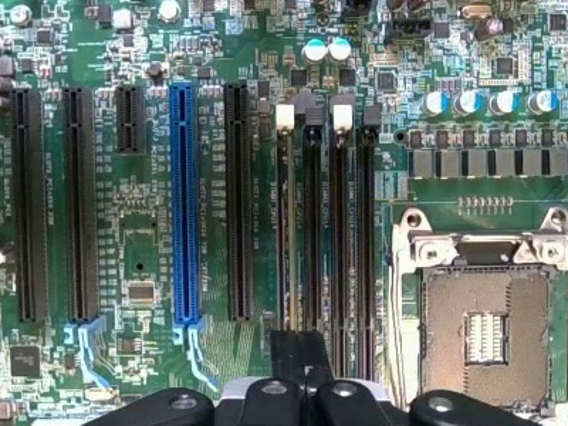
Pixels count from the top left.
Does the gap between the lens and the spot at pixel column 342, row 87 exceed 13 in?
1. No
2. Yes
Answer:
1. No
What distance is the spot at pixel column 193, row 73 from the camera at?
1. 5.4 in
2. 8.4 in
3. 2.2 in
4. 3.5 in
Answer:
2. 8.4 in
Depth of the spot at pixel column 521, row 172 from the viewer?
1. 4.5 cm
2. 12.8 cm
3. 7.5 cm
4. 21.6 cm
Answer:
4. 21.6 cm
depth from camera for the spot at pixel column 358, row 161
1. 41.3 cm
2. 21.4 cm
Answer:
2. 21.4 cm
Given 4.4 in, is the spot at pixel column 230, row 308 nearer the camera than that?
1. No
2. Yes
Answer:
1. No
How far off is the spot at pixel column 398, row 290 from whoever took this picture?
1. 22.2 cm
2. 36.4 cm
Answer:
1. 22.2 cm
